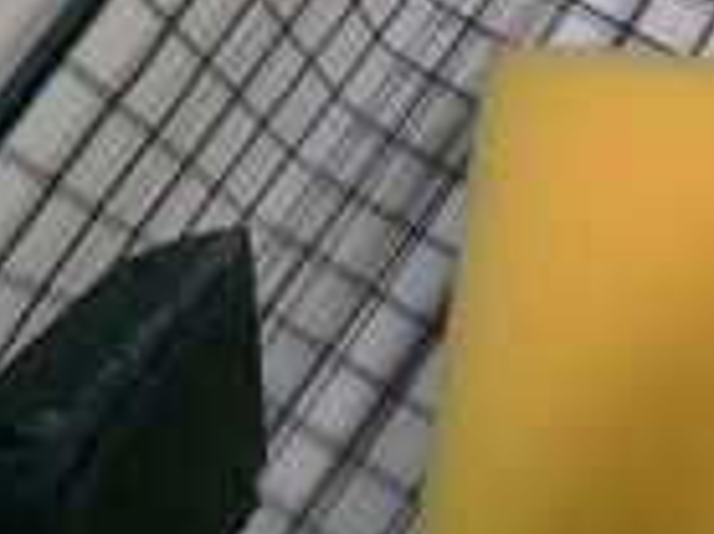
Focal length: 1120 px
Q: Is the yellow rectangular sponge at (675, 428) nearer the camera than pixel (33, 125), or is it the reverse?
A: yellow rectangular sponge at (675, 428)
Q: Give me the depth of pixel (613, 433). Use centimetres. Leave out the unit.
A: 15.1
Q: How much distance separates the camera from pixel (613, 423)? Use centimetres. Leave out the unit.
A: 15.1
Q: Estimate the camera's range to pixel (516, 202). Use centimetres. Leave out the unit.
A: 16.2
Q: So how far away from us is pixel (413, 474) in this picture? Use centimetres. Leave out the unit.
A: 18.9
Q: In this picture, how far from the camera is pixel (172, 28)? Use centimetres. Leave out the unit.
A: 15.8
